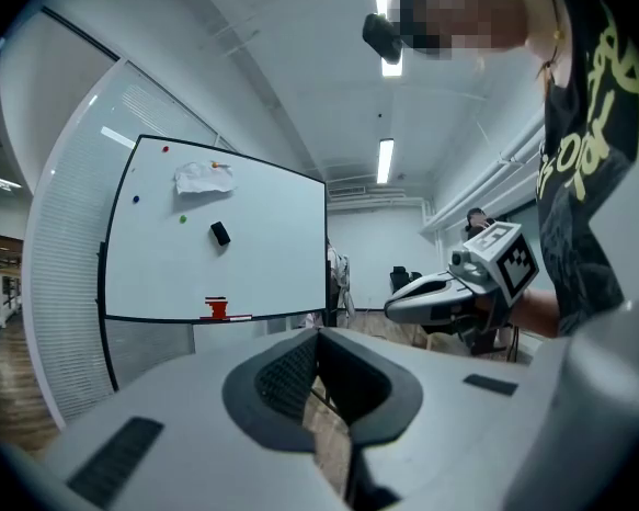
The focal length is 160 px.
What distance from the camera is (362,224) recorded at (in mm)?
3786

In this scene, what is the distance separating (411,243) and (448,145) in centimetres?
216.5

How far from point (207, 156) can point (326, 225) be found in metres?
0.772

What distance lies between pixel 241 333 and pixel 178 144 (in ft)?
5.219

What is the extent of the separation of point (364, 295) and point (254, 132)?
3.610m

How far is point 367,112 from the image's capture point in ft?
6.345

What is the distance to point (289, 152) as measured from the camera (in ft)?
8.761

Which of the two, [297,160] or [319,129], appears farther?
[297,160]

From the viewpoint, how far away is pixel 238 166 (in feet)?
2.407

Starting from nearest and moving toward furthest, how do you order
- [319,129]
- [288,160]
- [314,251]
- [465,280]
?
1. [465,280]
2. [314,251]
3. [319,129]
4. [288,160]

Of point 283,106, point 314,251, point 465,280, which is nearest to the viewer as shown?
point 465,280

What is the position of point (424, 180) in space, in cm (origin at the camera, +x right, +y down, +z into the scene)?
(248.6, -173.9, 329.6)

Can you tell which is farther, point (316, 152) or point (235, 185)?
point (316, 152)

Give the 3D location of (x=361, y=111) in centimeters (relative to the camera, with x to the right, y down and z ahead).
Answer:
(63.8, -213.8, 192.8)

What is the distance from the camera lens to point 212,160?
65.3cm

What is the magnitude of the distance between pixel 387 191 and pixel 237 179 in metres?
3.568

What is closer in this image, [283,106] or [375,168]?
[283,106]

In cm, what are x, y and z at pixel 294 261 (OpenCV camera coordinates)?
(-13.5, 3.3, 87.3)

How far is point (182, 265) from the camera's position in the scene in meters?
0.563

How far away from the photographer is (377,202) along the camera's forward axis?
11.606ft

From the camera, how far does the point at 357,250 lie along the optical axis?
12.262ft

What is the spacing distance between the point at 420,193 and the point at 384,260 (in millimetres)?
1811

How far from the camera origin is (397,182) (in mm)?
3417
